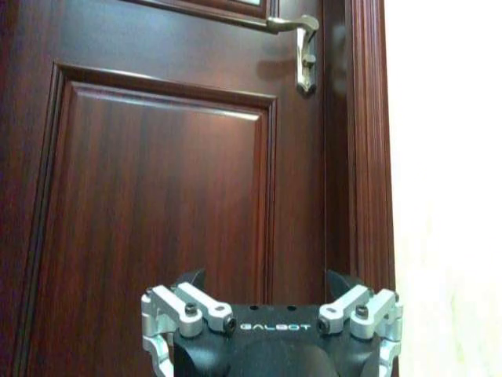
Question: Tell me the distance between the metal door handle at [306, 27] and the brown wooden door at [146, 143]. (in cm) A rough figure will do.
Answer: 39 cm.

